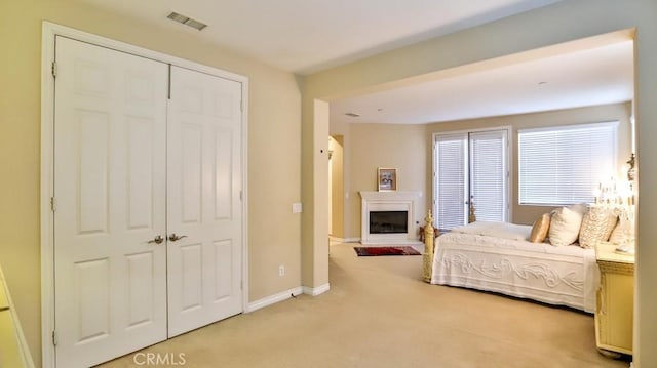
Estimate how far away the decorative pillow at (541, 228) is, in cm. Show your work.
Endpoints: (544, 213), (537, 243)
Real span ≈ 37.0 cm
Span in pixels = sqrt((544 - 537)^2 + (243 - 213)^2) = 31 px
Focal length ≈ 340 px
Distance from the camera = focal length * real span / span in pixels = 340 * 37.0 / 31 = 405.8 cm
